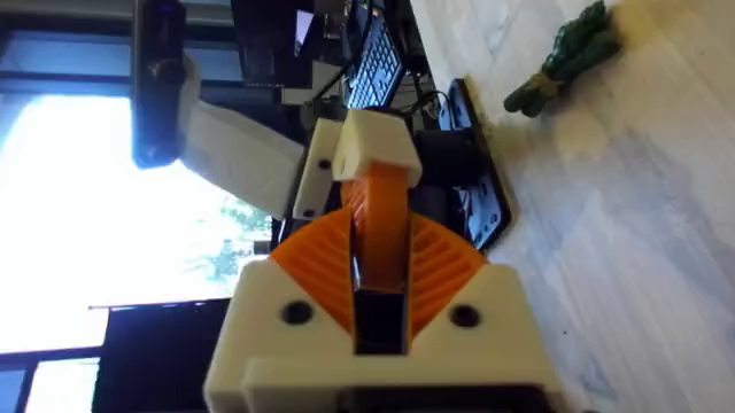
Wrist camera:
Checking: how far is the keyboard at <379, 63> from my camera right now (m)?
Approximately 0.86 metres.
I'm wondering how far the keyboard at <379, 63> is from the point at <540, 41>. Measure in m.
Somewhere around 0.55 metres.
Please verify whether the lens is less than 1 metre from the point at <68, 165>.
no
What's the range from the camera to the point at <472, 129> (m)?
Looks like 0.45 metres.
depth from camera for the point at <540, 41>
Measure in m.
About 0.35 metres.
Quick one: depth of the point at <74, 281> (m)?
The depth is 2.40 metres.
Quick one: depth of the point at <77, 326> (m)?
I'd say 2.31 metres.
